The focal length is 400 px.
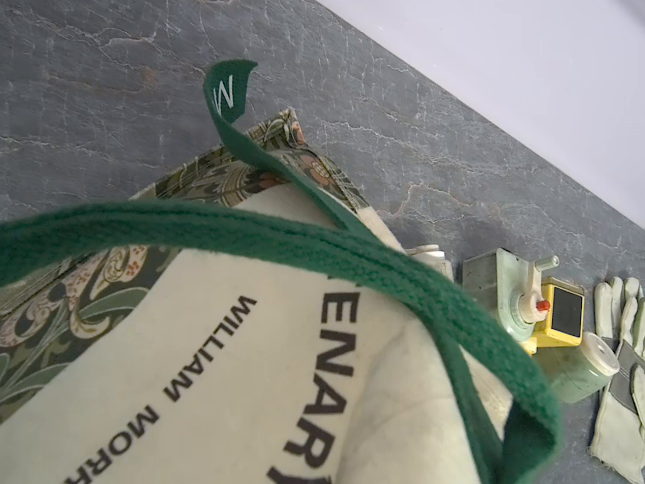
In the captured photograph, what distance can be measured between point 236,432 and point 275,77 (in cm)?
33.7

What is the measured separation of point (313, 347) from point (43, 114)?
28.3cm

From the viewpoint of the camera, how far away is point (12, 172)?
0.896ft

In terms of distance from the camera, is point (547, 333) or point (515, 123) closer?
point (547, 333)

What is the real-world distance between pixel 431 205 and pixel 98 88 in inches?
13.02

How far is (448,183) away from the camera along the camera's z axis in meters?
0.471

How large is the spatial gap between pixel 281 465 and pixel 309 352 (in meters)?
0.030

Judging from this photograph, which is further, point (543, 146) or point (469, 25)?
point (543, 146)

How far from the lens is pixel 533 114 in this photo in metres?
0.515

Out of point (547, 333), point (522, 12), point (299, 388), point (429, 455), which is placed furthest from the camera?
point (522, 12)

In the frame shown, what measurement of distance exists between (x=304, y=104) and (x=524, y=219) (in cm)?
33.1

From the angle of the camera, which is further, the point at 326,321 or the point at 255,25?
the point at 255,25

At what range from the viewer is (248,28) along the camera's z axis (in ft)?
1.251

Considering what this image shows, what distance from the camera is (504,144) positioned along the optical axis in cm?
53.7

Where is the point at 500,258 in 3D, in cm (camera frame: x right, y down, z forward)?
(17.6, 1.6, 39.2)

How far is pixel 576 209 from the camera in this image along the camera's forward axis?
23.54 inches

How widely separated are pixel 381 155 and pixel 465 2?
0.512 ft

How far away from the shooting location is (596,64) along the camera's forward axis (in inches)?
17.41

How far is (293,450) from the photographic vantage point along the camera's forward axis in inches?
3.84

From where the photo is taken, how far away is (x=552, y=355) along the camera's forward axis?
41.6 centimetres

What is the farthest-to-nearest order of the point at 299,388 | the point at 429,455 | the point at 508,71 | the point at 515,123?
1. the point at 515,123
2. the point at 508,71
3. the point at 299,388
4. the point at 429,455

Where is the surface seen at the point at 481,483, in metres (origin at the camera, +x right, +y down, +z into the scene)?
(0.032, 0.046, 0.077)

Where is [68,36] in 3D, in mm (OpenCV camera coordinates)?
(-186, -140, 307)
